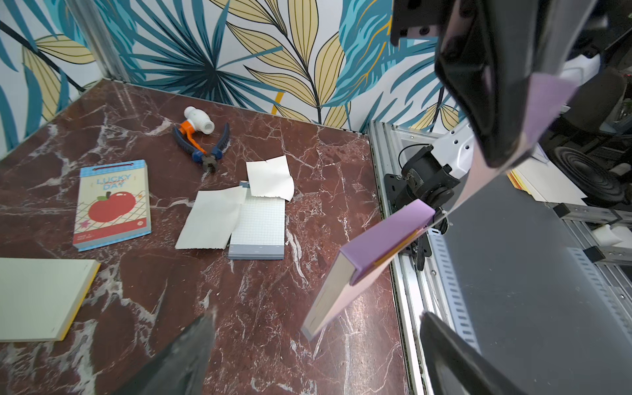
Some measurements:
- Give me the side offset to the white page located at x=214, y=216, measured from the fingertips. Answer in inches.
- 7.0 in to the left
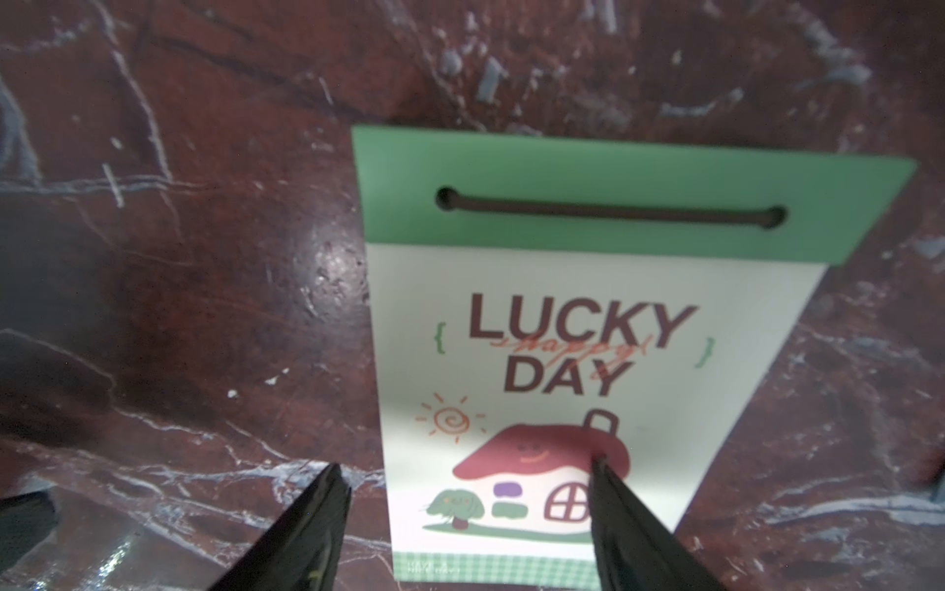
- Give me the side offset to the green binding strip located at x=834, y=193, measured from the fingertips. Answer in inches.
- 3.1 in to the right
